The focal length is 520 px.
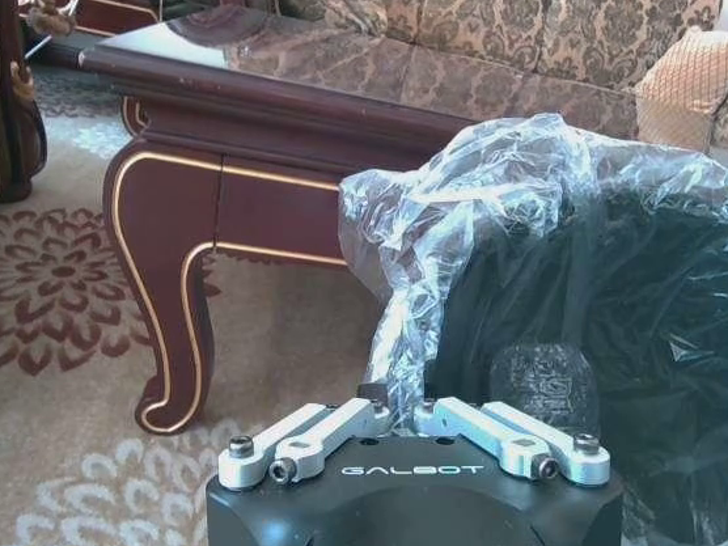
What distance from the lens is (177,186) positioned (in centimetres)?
52.6

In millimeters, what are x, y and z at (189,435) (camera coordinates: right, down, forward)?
(-241, 224, 708)

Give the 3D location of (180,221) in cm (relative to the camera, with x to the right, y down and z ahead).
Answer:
(-19.5, -5.4, 54.6)

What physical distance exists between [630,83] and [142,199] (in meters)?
2.192

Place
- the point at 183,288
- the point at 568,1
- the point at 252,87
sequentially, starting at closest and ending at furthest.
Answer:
the point at 252,87, the point at 183,288, the point at 568,1

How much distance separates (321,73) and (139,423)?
50.9cm

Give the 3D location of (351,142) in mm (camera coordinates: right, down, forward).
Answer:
(-12, -130, 510)

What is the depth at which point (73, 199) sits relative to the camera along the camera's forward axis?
1213mm

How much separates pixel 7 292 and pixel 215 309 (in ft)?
1.135

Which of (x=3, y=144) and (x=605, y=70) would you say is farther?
(x=605, y=70)

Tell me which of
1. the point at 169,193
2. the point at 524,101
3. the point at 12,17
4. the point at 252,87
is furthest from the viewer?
the point at 12,17

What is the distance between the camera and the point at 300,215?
55.2 centimetres

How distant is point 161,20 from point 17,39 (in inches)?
22.04

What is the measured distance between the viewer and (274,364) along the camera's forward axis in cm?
86.6

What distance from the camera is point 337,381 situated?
86.2 cm

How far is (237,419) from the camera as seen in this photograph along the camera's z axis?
75.0 centimetres

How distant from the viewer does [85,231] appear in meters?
1.104

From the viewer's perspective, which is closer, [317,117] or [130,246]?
[317,117]

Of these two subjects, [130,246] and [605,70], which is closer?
[130,246]

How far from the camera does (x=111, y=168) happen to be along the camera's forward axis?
51.9 centimetres

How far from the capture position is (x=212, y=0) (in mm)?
1405

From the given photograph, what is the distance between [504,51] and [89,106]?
1568 millimetres

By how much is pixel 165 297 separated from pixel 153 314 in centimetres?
2.9
